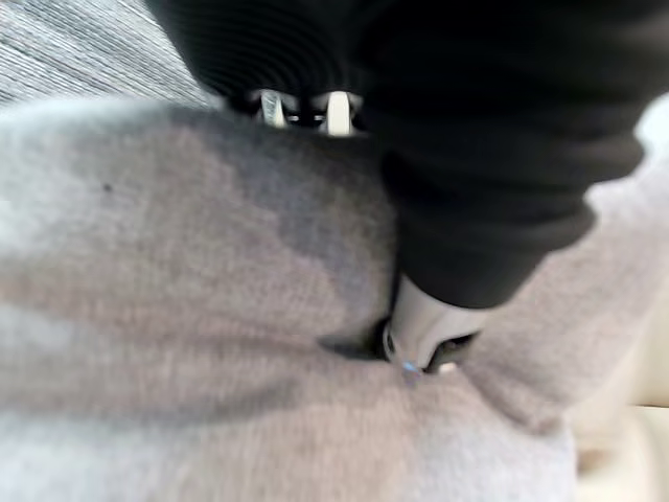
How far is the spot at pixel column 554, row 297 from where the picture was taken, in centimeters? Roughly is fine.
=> 8 centimeters
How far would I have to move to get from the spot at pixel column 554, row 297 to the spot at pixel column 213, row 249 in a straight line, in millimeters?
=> 85 millimeters
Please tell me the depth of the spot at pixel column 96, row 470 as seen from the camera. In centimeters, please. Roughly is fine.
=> 6 centimeters
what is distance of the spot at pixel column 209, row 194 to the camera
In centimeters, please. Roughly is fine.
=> 7 centimeters
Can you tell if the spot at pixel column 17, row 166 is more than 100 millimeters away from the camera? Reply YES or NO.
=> NO
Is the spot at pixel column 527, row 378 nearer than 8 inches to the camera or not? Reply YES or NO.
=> YES
